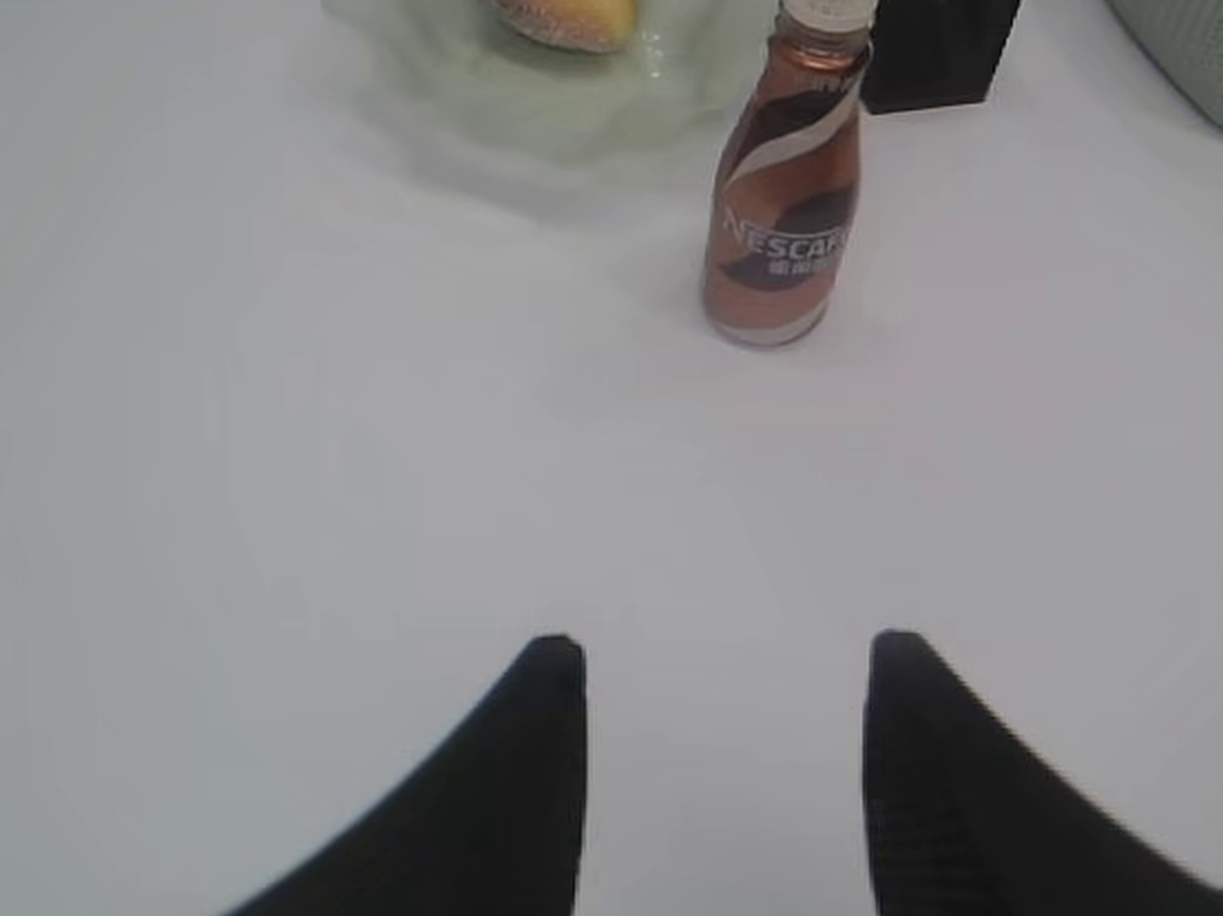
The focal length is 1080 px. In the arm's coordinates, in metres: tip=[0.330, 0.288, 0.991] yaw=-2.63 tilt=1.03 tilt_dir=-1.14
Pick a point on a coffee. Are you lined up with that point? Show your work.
Coffee: at (792, 155)
Spot straight below the gripper: below the image
Error right in the image ≈ 0.045 m
Error up in the image ≈ 0.278 m
Image right, in the arm's axes = (cos(yaw), sin(yaw)) = (cos(-2.63), sin(-2.63)) = (-0.872, -0.490)
Image up, in the arm's axes = (-sin(yaw), cos(yaw)) = (0.490, -0.872)
Move = error right × image right + error up × image up = 0.045 × (-0.872, -0.490) + 0.278 × (0.490, -0.872) = (0.097, -0.264) m
Goal = tip + move = (0.330, 0.288) + (0.097, -0.264) = (0.427, 0.024) m
Distance to move = √(0.097² + (-0.264)²) = 0.281 m
Lined up (within 0.02 m)? 0.281 ≥ 0.02, so no
